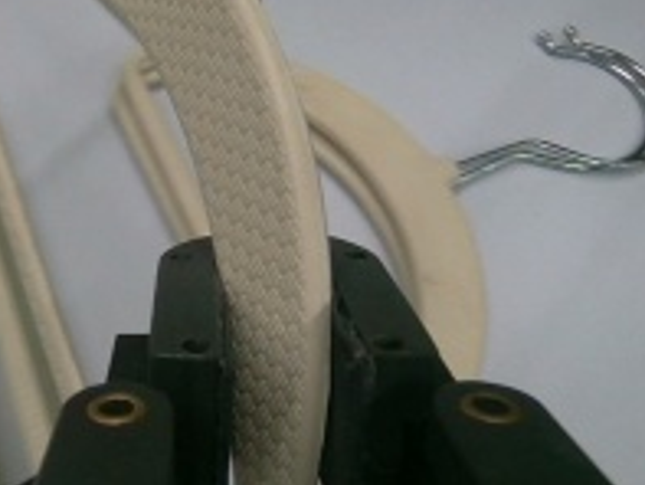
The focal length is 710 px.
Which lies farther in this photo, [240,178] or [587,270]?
[587,270]

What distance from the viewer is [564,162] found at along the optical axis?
224 mm

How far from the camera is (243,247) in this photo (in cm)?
8.6

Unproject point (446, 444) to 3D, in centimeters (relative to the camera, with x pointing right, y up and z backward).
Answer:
(1.1, -1.9, -6.9)

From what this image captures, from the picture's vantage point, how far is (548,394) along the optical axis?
189 millimetres

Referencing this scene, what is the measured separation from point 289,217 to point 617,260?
0.152 m

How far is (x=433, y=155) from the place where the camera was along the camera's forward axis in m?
0.217

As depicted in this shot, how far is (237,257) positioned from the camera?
0.286 ft

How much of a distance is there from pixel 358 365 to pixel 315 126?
5.77 inches

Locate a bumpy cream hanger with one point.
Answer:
[234,158]

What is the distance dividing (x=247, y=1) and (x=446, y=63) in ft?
0.540

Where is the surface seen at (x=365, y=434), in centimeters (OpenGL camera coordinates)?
(0.4, -2.0, -7.7)

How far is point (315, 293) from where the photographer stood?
0.275 ft

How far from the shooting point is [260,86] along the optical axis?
8.2 cm

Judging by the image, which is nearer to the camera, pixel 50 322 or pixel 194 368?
pixel 194 368

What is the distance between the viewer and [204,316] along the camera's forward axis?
0.082 meters

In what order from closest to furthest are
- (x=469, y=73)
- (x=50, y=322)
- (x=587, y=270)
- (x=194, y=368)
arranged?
1. (x=194, y=368)
2. (x=50, y=322)
3. (x=587, y=270)
4. (x=469, y=73)

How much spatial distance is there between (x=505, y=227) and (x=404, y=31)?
0.076m
